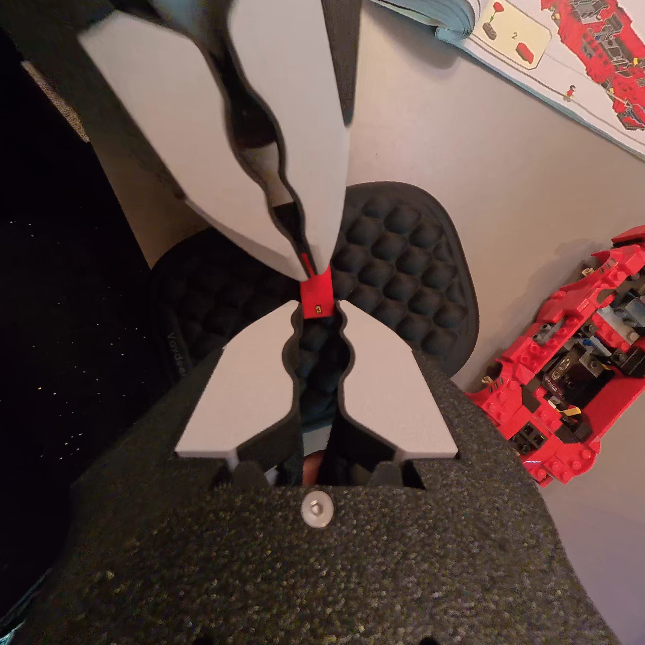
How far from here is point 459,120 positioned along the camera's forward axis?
0.543 feet

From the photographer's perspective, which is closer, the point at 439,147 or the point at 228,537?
the point at 228,537

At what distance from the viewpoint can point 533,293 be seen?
170 millimetres

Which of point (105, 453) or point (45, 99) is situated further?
point (45, 99)

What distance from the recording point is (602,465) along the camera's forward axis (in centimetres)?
17.5

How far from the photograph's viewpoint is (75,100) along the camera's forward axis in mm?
73

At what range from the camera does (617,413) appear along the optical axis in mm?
146

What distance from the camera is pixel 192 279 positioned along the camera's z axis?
0.14m

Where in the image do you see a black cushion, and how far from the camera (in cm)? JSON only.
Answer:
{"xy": [401, 275], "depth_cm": 14.9}

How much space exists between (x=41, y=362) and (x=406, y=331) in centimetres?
20.7

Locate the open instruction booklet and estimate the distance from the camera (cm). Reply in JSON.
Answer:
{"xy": [558, 62], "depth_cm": 16.5}

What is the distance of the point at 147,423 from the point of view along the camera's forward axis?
6.9cm

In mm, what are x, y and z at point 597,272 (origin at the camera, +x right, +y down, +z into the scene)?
(151, -27, 148)

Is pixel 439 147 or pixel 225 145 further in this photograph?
pixel 439 147

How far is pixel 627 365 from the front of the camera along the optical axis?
0.15 meters

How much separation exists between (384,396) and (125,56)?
11.4 cm

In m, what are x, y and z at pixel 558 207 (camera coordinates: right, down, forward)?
(0.148, -0.072, 0.169)

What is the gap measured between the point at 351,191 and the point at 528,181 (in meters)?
0.12

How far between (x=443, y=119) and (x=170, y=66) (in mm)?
157
